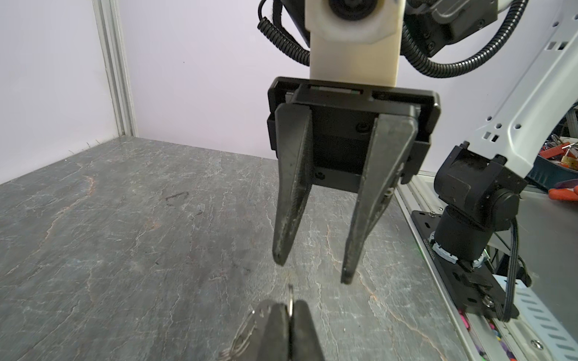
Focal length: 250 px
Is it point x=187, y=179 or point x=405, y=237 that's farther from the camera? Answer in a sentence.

Point x=187, y=179 is further away.

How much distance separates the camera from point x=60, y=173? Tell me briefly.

About 46 cm from the camera.

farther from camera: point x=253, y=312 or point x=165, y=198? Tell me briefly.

Farther: point x=165, y=198

